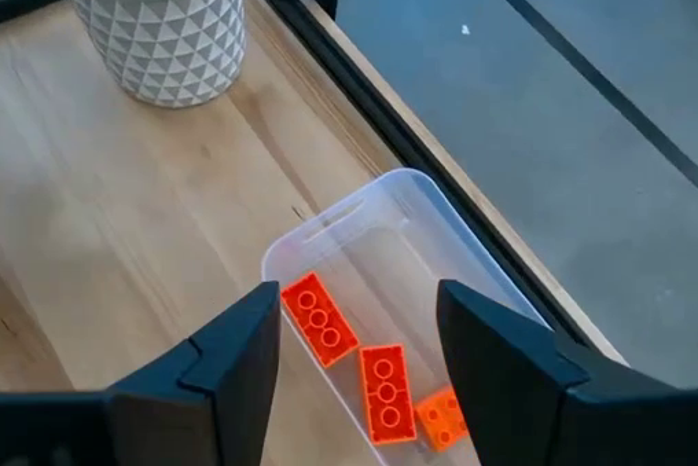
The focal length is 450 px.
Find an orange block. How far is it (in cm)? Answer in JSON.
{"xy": [320, 322], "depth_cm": 33.9}
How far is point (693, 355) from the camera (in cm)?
127.4
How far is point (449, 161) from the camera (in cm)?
42.2
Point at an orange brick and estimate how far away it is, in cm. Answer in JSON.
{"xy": [440, 414], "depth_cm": 32.0}
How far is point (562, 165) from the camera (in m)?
1.47
